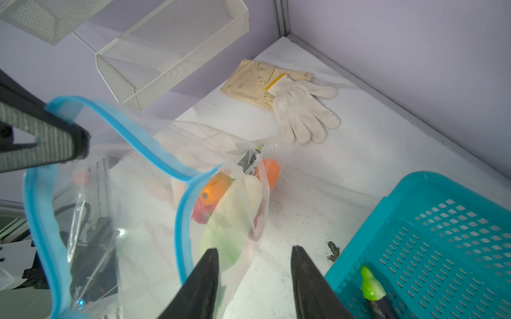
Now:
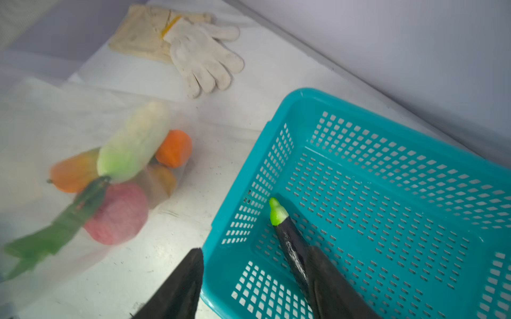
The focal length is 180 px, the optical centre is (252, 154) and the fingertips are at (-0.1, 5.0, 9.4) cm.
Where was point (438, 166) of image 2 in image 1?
out of view
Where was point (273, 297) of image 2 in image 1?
out of view
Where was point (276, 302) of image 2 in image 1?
out of view
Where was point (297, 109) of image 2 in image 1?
[416, 189]
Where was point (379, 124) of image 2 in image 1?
out of view
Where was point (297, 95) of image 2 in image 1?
[420, 177]
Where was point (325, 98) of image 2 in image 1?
[455, 188]
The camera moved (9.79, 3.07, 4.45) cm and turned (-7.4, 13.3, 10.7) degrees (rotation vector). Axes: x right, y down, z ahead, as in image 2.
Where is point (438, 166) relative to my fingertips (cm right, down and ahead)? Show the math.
Same point in image 1: out of view, so can't triangulate
Depth ≈ 20.4 cm
Right of the camera = (x − centre x) × depth / focal length = (438 − 252) × 20.4 / 180 = 21.1 cm
Down from the camera = (y − centre y) × depth / focal length = (166 − 154) × 20.4 / 180 = 1.4 cm
From the fingertips = (right, down, depth) − fingertips = (21.1, 1.4, 20.4) − (-0.1, 5.0, 9.4) = (21.2, -3.6, 11.0) cm
Would closing now pinch that exact spot? no
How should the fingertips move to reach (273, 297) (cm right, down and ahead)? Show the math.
Same point in image 1: out of view, so can't triangulate
Depth ≈ 23.0 cm
Right of the camera ≈ 2.7 cm
Down from the camera ≈ 17.3 cm
From the fingertips = (right, down, depth) − fingertips = (2.7, 17.3, 23.0) − (-0.1, 5.0, 9.4) = (2.8, 12.3, 13.6) cm
Would closing now pinch that exact spot? no
